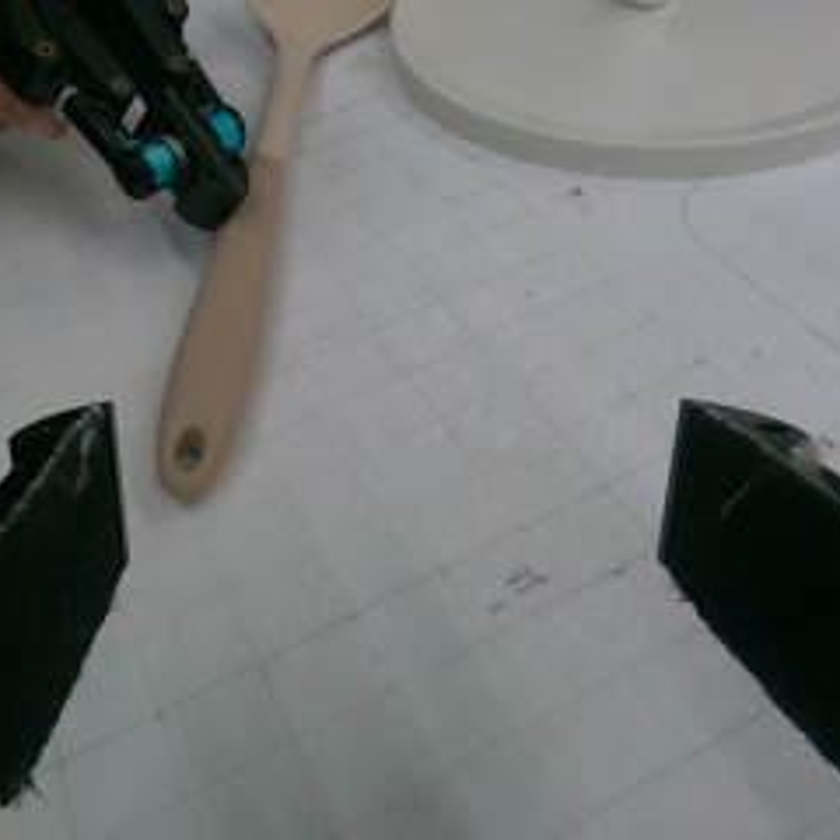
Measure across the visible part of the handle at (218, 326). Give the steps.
True size ≈ 2.2 cm
Edge pixels: (187, 319), (258, 336)
Apparent size = √((258 - 187)² + (336 - 319)²) = 73 px
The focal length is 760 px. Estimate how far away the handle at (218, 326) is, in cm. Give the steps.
Distance = focal length × true size / apparent size = 760 × 2.2 / 73 = 22.9 cm
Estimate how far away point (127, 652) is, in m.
0.18
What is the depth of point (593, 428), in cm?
20.0
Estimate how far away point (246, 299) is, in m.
0.23
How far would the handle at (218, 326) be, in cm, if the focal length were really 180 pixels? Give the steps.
Distance = focal length × true size / apparent size = 180 × 2.2 / 73 = 5.4 cm
